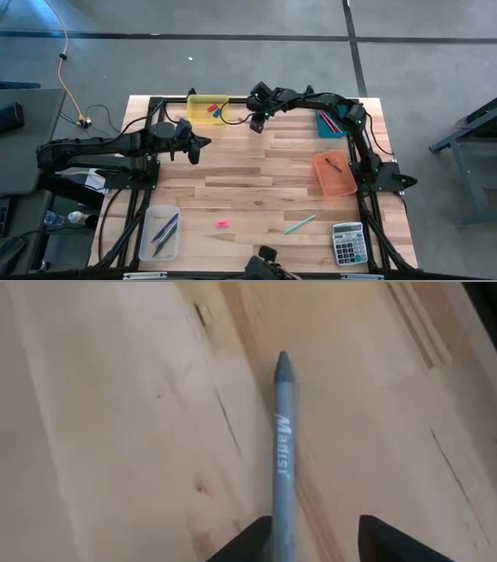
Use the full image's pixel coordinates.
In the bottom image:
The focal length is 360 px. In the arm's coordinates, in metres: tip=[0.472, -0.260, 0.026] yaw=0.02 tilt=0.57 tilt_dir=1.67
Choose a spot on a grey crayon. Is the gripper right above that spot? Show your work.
Grey crayon: at (282, 462)
Spot straight below the gripper: (318, 532)
Error right in the picture ~ -0.013 m
Error up in the picture ~ 0.026 m
Picture right, in the arm's axes = (cos(yaw), sin(yaw)) = (cos(0.02), sin(0.02)) = (1.000, 0.020)
Picture up, in the arm's axes = (-sin(yaw), cos(yaw)) = (-0.020, 1.000)
Move = error right * picture right + error up * picture up = -0.013 * (1.000, 0.020) + 0.026 * (-0.020, 1.000) = (-0.014, 0.026) m
Goal = tip + move = (0.472, -0.260) + (-0.014, 0.026) = (0.458, -0.234) m
Distance to move = sqrt((-0.014)**2 + 0.026**2) = 0.030 m
Lined up (within 0.02 m)? 0.030 >= 0.02, so no
